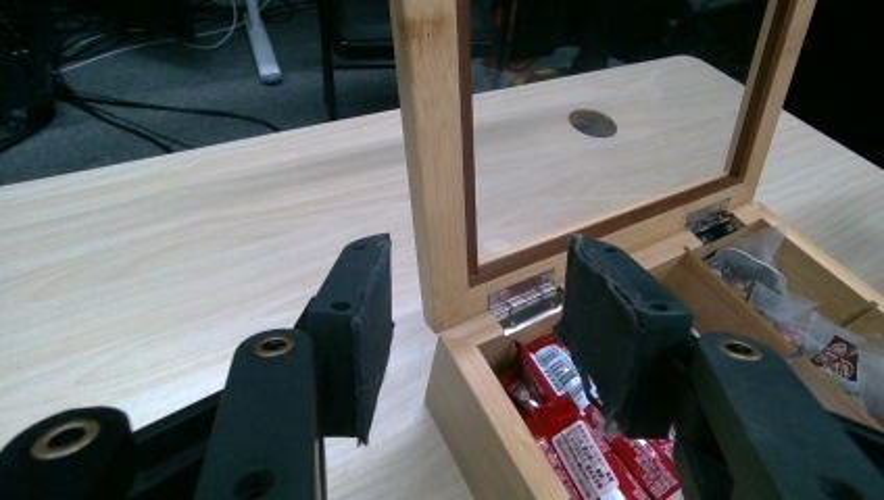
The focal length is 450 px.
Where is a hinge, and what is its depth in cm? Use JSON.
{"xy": [526, 301], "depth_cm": 21.1}
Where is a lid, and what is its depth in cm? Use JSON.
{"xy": [532, 182], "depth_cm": 19.7}
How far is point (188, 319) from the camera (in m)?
0.27
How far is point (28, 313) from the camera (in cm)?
25.8
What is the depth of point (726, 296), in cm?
23.2
